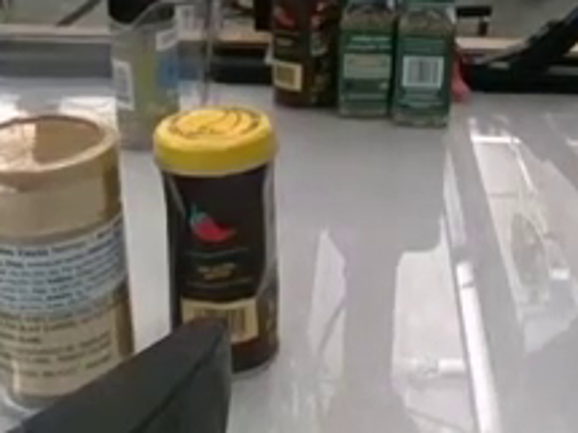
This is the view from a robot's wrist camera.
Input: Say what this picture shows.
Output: Several spice-style jars and containers stand on a shiny grey surface, with a dark gripper part poking in at the bottom.
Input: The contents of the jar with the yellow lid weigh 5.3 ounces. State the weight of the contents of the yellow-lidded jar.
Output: The contents weigh 5.3 ounces.
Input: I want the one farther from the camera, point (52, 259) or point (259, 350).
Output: Point (259, 350)
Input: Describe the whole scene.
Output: A dark jar with a yellow lid and a red chili picture stands beside a tan cylindrical container on a glossy grey surface. Farther back are another dark jar, two green-labelled containers and a clear container. Bright reflections show on the right side of the surface, and part of a dark gripper is visible at the bottom.
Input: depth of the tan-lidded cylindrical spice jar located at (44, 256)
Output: 32.2 cm
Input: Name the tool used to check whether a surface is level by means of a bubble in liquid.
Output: It is a spirit level.
